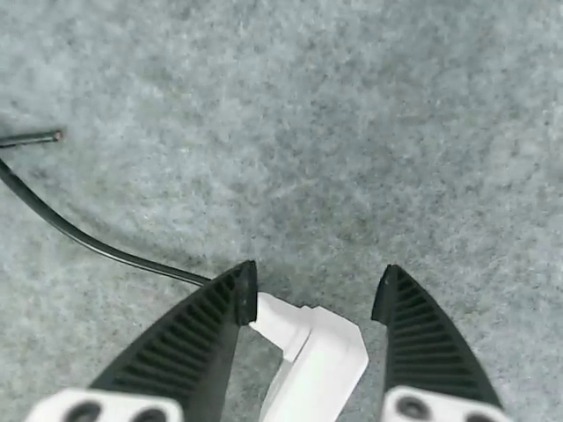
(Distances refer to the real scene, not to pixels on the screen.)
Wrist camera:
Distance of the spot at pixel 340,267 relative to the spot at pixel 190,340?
0.073 m
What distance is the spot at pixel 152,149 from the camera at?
0.138 m
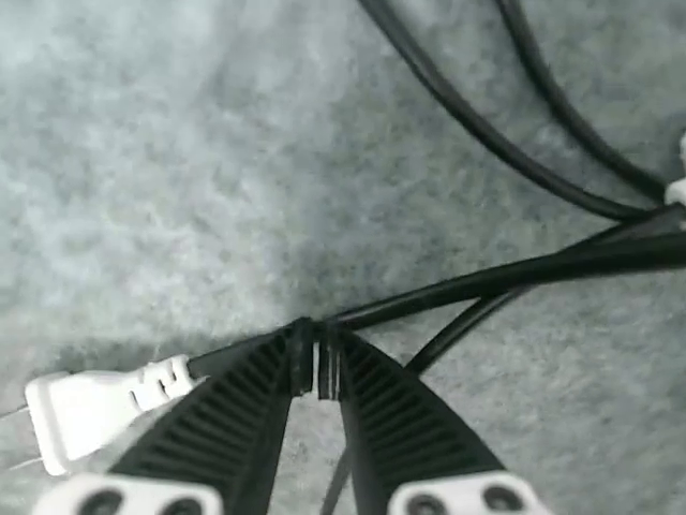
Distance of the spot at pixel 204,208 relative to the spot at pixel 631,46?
0.094 m
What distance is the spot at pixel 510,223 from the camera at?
0.111 m
